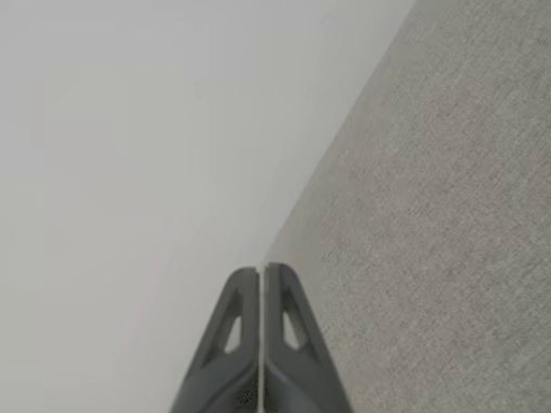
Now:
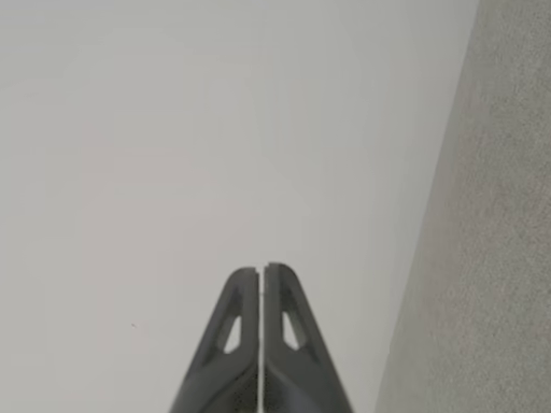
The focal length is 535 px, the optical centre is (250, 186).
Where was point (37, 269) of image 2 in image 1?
out of view
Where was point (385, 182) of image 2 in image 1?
[240, 211]
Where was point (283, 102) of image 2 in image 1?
[171, 109]
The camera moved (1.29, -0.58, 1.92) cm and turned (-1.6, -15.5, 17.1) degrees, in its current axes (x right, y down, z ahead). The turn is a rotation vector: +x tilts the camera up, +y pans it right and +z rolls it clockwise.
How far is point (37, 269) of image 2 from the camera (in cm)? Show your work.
Same point in image 1: out of view, so can't triangulate
Depth by eye ≈ 67.5 cm
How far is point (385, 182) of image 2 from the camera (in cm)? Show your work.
Same point in image 1: (240, 211)
Lens distortion: small
With the camera's turn undone = (240, 211) rotated by (1.6, 15.5, -17.1) degrees = (391, 177)
Shift in x = 391 − 385 = 6 px, too small to triangulate
Depth by eye ≈ 64.9 cm
